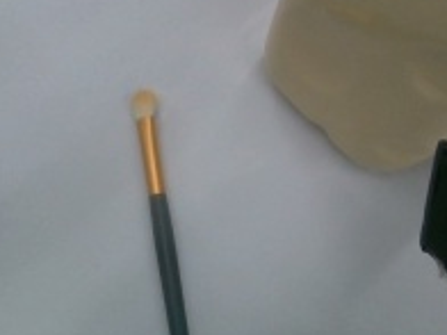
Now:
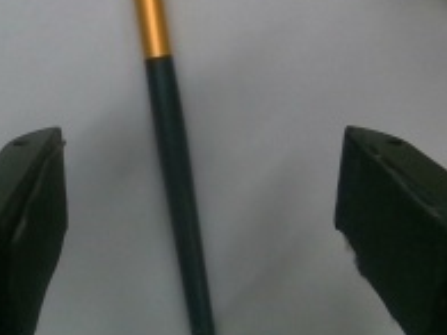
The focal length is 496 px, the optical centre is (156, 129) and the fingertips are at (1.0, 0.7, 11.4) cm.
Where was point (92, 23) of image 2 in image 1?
[117, 176]
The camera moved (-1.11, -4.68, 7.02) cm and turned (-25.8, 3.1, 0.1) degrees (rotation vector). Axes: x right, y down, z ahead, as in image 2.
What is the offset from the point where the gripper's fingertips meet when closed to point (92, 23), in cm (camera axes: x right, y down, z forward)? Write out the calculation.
Match in image 1: (117, 176)
Lens distortion: small
Corrected for the turn = (117, 176) rotated by (25.8, -3.1, -0.1) degrees = (86, -56)
Parallax in y = -56 - 23 = -79 px
Pixels from centre = -56 - 129 = -185 px
Depth = (focal length * move down - pixels from centre * move ahead) / parallax = (496 * (-4.68) - (-185) * 7.02) / (-79) = (-2321.28 - (-1298.7)) / (-79) = -1022.58 / (-79) = 12.9 cm
Right of the camera = (x - centre x) * depth / focal length = (92 - 156) * 12.9 / 496 = -1.7 cm
Down from the camera = (y - centre y) * depth / focal length = (23 - 129) * 12.9 / 496 = -2.8 cm
From the fingertips = (right, down, depth) - fingertips = (-1.7, -2.8, 12.9) - (1.0, 0.7, 11.4) = (-2.7, -3.5, 1.5) cm
Is that point where the fingertips would close? no
